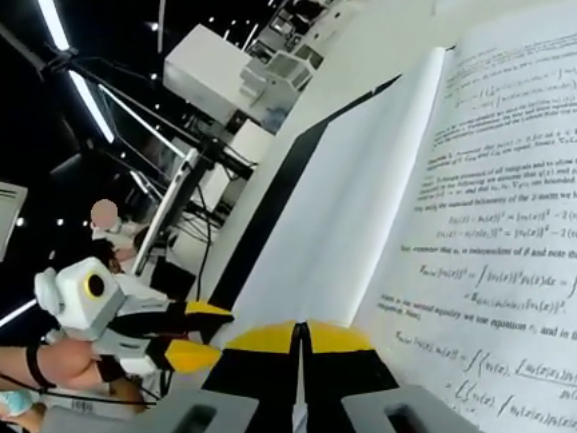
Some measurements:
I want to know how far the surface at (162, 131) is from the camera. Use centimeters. That's 47.7 cm.
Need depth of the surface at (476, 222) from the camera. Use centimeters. Depth: 8.5 cm.
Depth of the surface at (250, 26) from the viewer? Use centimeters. 460.0 cm.
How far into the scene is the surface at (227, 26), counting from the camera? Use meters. I'd estimate 4.503 m.
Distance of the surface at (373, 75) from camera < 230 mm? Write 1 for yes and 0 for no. 0
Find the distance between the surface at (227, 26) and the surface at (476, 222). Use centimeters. About 589.8 cm, straight-line.
